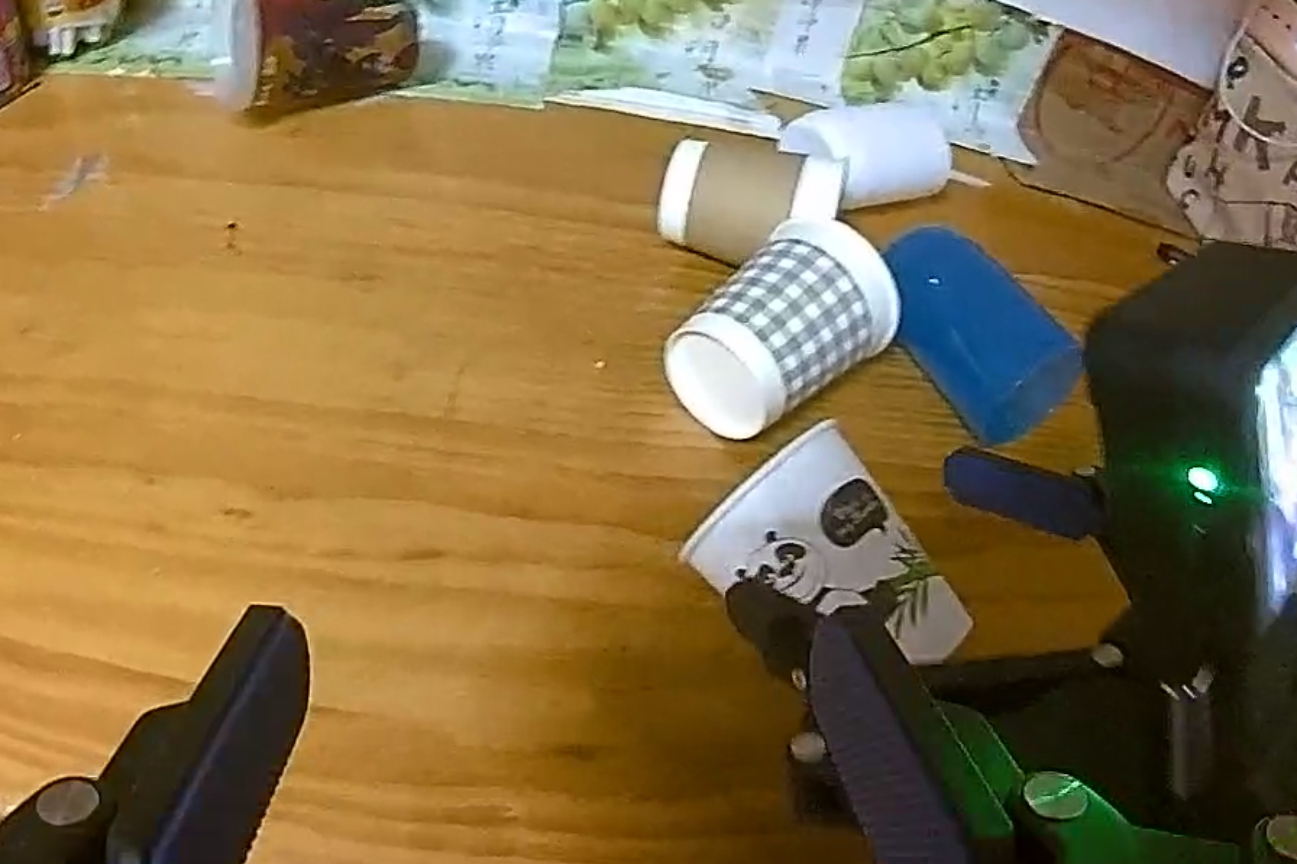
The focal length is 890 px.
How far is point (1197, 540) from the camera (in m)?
0.112
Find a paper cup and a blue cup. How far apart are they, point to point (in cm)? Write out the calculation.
Paper cup: at (809, 303), depth ≈ 34.4 cm
Blue cup: at (979, 335), depth ≈ 36.6 cm
Offset in the image plane ≈ 8.9 cm
Depth offset = 36.6 − 34.4 = 2.2 cm
Distance = √(offset in the image plane² + depth offset²) = √(8.9² + 2.2²) = 9.2 cm
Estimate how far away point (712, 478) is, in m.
0.355
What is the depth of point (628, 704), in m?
0.285
